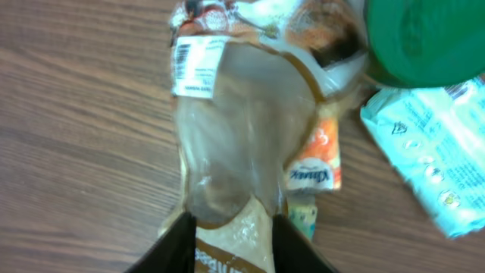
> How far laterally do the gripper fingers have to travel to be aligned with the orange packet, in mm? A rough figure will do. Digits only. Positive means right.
54
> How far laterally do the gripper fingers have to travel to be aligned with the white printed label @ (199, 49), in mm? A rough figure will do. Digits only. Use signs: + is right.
-21
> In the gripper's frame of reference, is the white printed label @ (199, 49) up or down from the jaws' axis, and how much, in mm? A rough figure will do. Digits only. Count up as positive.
59
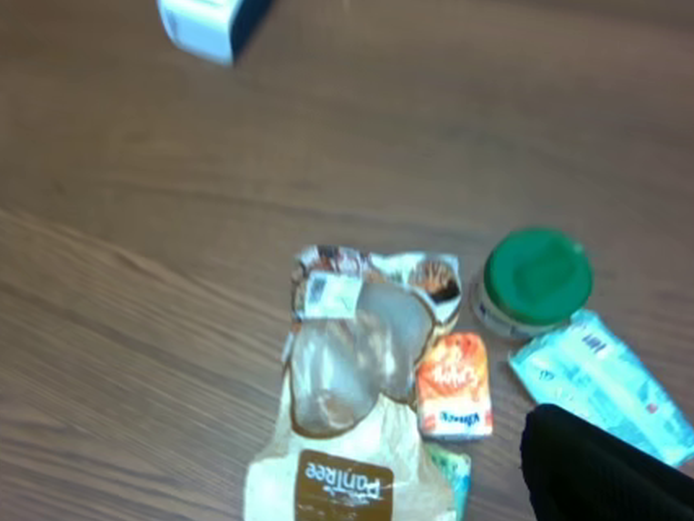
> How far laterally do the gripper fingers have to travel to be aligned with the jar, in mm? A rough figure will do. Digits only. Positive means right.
174
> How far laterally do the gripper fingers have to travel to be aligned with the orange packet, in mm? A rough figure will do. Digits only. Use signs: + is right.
134
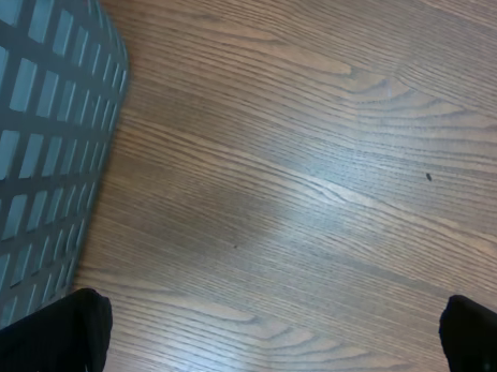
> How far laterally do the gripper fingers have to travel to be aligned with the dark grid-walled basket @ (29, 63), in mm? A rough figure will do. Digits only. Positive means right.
-126
